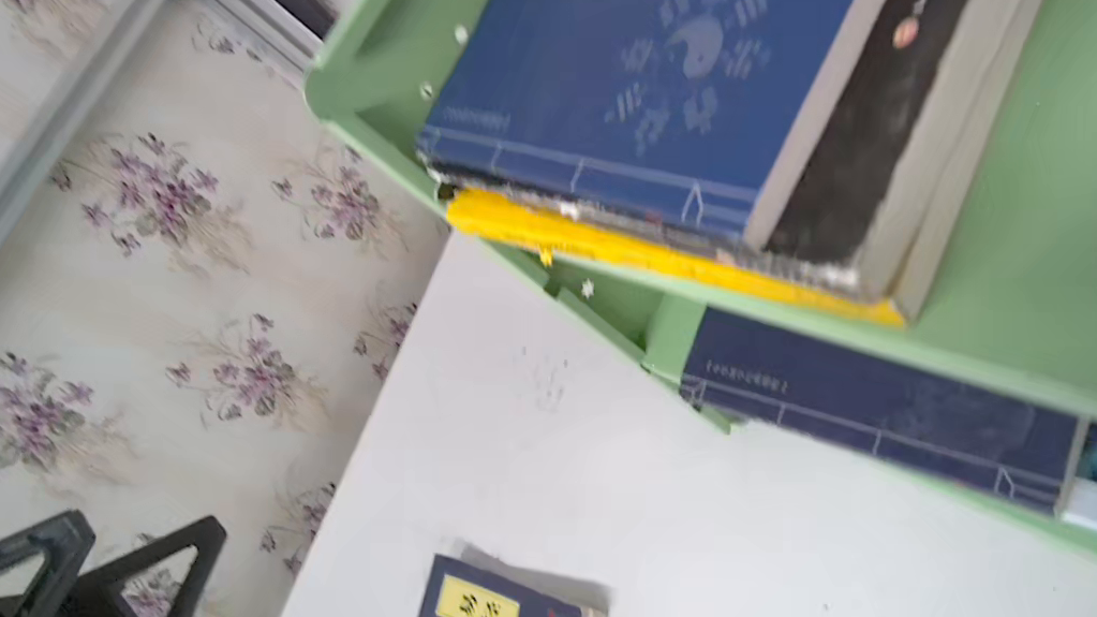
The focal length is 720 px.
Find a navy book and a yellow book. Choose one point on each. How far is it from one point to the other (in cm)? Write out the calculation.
Navy book: pixel (879, 408), depth ≈ 31.6 cm
Yellow book: pixel (493, 216), depth ≈ 29.4 cm
Offset across the image ≈ 18.1 cm
Depth offset = 31.6 − 29.4 = 2.2 cm
Distance = √(offset across the image² + depth offset²) = √(18.1² + 2.2²) = 18.2 cm
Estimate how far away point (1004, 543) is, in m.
0.39
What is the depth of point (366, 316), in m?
0.91
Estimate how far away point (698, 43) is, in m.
0.21
